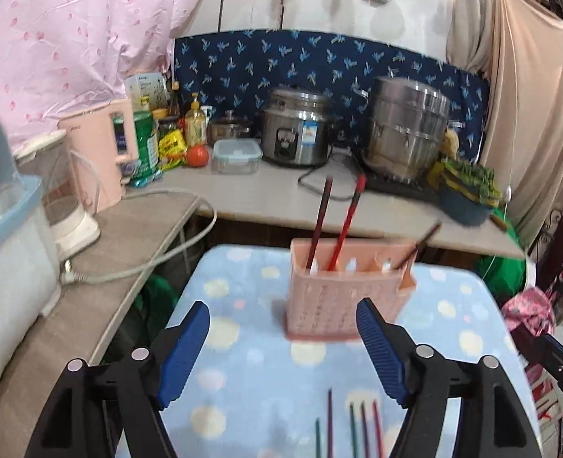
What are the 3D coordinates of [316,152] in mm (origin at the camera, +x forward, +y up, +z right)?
(806, 258, 117)

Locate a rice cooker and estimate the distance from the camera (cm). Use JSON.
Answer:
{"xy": [296, 134], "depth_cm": 74.4}

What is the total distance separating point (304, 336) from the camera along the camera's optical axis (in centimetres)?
34.6

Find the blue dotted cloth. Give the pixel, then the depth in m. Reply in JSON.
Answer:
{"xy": [239, 377], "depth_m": 0.294}

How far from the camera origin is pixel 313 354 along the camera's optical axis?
0.335 m

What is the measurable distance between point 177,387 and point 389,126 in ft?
2.498

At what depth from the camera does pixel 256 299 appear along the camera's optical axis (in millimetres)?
416

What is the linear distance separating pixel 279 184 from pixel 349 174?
0.960ft

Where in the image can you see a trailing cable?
[145, 268]

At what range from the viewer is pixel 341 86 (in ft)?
2.925

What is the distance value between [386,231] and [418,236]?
95 mm

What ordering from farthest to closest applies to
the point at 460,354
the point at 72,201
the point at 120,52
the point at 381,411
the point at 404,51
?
the point at 404,51, the point at 120,52, the point at 72,201, the point at 460,354, the point at 381,411

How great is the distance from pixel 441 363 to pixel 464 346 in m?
0.423

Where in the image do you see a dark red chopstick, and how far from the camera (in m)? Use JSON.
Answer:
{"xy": [321, 219], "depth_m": 0.316}

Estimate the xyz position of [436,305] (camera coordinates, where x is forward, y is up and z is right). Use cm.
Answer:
(41.4, -15.2, 31.1)

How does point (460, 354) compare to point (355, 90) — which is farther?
point (355, 90)

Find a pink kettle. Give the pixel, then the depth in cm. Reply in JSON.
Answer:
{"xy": [98, 155], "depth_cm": 42.7}

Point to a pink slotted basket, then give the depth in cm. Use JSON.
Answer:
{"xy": [341, 296], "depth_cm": 29.5}

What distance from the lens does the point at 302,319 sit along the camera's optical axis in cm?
32.5

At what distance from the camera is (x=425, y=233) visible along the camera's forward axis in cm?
58.5

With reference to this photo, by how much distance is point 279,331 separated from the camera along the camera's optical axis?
1.199 ft

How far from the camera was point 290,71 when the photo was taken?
34.59 inches

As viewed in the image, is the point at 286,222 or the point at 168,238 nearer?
the point at 168,238
